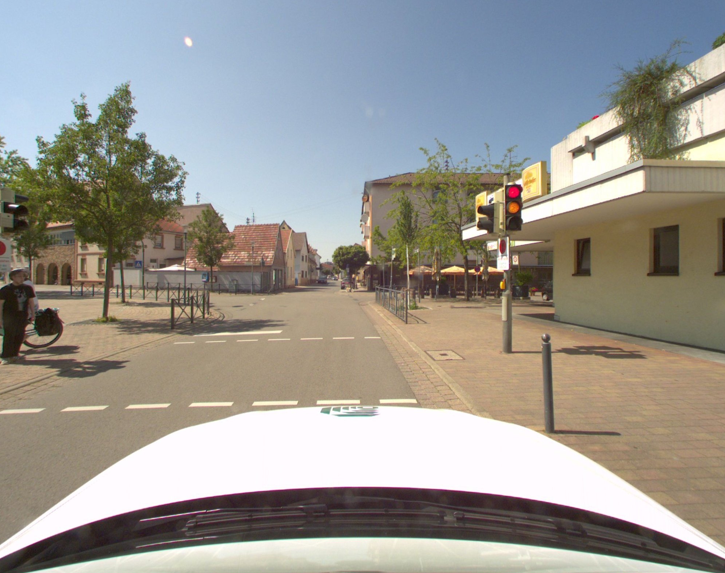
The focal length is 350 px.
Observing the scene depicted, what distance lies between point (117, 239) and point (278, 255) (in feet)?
91.6

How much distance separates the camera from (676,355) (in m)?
6.15

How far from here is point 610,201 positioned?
263 inches

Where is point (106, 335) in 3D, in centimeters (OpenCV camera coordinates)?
(-686, 128, 910)

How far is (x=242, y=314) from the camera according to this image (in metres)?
15.6

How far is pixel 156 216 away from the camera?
36.7ft

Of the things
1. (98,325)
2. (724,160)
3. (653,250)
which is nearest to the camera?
(724,160)

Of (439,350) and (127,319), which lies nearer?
(439,350)

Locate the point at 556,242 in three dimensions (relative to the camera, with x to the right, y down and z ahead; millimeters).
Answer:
(5823, -1335, 11072)

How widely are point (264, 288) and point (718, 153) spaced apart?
3230 centimetres

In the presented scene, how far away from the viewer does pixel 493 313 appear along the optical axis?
41.7 ft

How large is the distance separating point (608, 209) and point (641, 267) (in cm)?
177

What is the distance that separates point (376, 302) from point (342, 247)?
1957cm

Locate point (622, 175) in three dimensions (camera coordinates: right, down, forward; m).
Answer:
(4.28, -1.84, 6.06)

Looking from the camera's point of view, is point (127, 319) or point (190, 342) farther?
point (127, 319)

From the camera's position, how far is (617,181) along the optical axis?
618cm

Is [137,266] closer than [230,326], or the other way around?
[230,326]

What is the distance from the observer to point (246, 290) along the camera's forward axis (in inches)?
1317

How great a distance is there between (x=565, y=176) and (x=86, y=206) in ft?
49.3

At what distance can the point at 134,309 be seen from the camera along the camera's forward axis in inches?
676

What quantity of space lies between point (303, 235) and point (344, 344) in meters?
54.3

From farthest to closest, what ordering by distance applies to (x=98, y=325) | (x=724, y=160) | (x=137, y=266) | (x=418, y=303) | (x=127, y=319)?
(x=137, y=266) > (x=418, y=303) > (x=127, y=319) > (x=98, y=325) > (x=724, y=160)

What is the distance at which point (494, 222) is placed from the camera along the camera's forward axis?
6.45 meters
